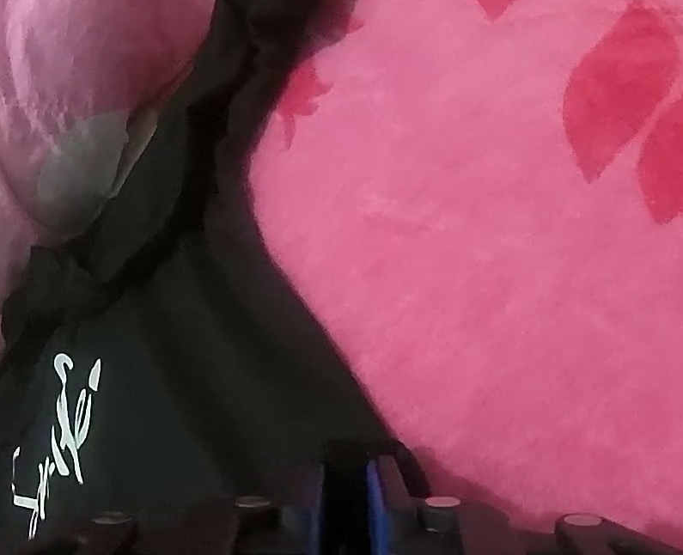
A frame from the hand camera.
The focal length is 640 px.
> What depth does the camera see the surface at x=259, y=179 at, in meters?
It's 0.288m away.
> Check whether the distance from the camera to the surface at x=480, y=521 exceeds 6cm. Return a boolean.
true
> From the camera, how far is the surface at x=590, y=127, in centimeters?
Maybe 17.2cm.
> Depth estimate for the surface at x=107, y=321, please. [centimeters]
34.5cm.
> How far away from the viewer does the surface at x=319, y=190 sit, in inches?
That's 9.9in.
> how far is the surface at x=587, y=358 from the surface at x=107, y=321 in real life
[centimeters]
About 27.4cm, straight-line.
